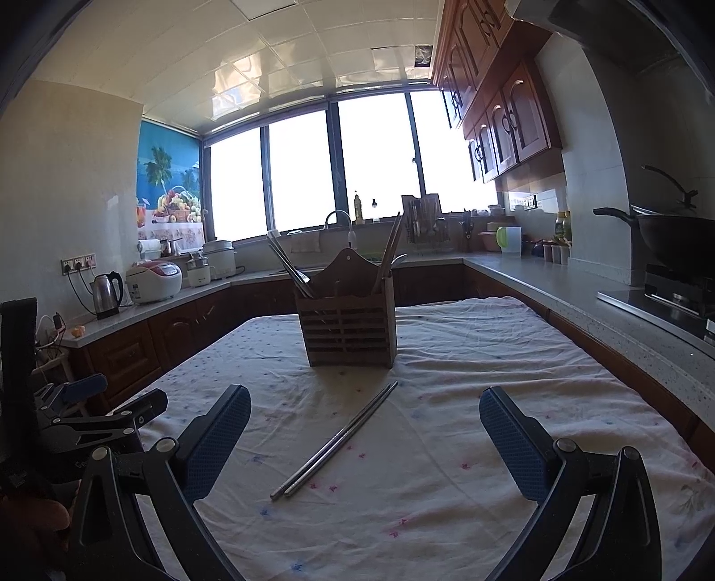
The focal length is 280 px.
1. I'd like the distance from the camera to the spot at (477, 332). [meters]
0.504
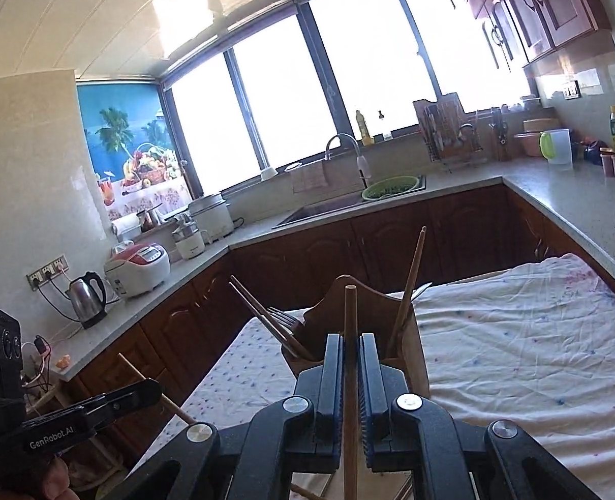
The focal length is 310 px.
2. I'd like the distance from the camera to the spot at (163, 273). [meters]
1.371
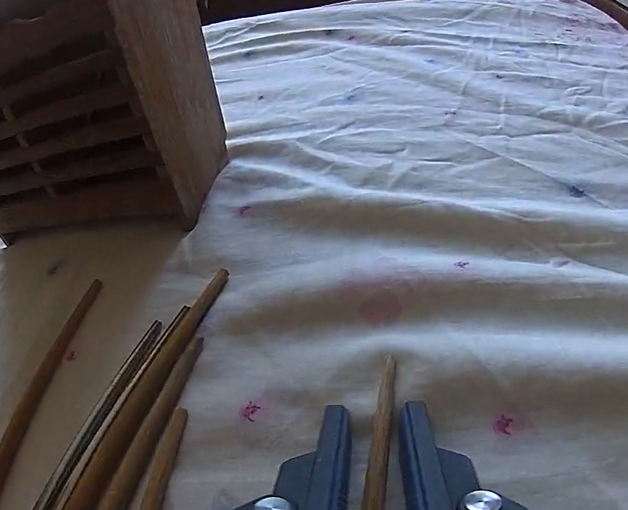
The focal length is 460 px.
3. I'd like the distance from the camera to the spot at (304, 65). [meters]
0.314
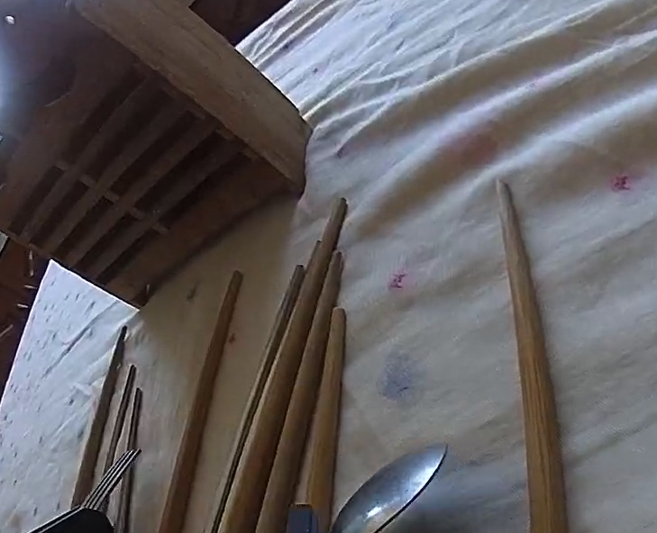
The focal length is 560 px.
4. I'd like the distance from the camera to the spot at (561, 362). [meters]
0.119
